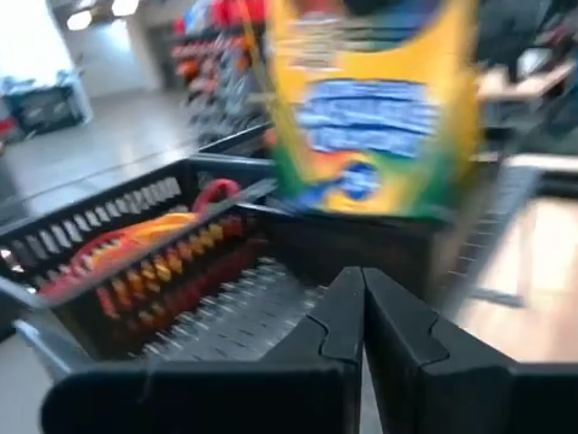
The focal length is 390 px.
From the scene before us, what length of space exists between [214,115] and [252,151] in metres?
2.93

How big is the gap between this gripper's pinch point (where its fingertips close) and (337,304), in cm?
3.0

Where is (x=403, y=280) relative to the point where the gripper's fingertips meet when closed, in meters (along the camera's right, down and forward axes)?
(0.032, 0.009, 0.068)

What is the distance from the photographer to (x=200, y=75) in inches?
121.67

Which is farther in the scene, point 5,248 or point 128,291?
point 5,248

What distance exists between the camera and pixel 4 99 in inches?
187.59

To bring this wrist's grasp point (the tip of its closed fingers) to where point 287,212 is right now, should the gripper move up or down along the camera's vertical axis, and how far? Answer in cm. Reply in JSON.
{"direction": "up", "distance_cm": 2.2}

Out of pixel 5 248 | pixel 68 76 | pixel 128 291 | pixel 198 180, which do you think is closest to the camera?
pixel 128 291

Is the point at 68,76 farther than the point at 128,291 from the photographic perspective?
Yes

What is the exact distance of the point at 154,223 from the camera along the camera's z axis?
0.27 metres

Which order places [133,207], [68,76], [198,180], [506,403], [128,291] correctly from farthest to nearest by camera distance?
1. [68,76]
2. [198,180]
3. [133,207]
4. [128,291]
5. [506,403]

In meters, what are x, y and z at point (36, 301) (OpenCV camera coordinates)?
(-0.092, 0.031, 0.152)

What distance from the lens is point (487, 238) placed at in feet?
0.74

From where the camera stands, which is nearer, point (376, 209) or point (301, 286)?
point (376, 209)

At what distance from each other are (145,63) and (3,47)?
146.0cm

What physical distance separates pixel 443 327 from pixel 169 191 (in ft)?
0.85

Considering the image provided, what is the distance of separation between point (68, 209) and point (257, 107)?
8.883ft

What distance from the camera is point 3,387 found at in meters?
1.66

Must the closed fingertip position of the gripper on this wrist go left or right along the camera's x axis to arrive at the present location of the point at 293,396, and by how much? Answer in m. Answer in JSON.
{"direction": "left", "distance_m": 0.020}

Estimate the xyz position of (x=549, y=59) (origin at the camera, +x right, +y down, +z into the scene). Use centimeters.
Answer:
(132.0, -79.9, 184.8)

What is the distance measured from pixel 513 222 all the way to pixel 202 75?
123.33 inches

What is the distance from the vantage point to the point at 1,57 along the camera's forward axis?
15.486 ft

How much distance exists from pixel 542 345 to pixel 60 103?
19.058ft

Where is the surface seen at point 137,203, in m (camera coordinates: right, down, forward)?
(-0.104, -0.010, 0.281)

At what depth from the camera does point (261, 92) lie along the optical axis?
2664 millimetres

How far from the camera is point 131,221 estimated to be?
0.906 feet

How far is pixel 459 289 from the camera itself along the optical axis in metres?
0.19
